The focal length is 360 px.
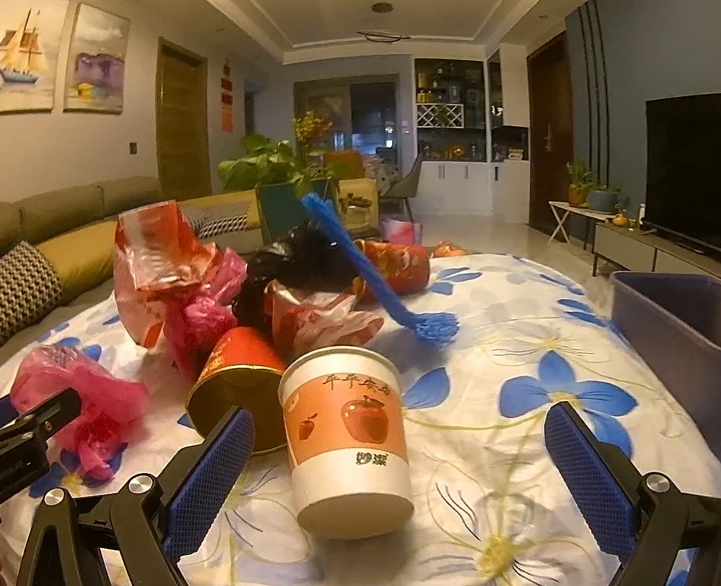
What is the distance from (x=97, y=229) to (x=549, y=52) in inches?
176.23

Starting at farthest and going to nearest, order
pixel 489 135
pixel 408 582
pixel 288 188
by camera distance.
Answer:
pixel 489 135
pixel 288 188
pixel 408 582

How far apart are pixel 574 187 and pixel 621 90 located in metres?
0.953

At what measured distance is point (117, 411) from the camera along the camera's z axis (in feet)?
0.659

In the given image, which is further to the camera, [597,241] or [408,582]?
[597,241]

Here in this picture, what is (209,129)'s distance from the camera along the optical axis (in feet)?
10.710

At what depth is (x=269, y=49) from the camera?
12.162 feet

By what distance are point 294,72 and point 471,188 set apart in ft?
10.332

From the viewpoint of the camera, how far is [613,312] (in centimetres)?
33.1

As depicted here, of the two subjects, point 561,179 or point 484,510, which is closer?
point 484,510

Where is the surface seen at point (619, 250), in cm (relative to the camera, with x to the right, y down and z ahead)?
(156.8, -28.7, 174.5)

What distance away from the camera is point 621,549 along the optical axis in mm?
46

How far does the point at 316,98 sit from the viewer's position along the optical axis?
4.719 m

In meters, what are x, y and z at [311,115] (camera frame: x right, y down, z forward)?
(-0.572, -1.932, 3.530)

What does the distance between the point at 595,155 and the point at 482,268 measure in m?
3.007

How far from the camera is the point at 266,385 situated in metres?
0.206

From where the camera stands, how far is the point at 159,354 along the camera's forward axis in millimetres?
320
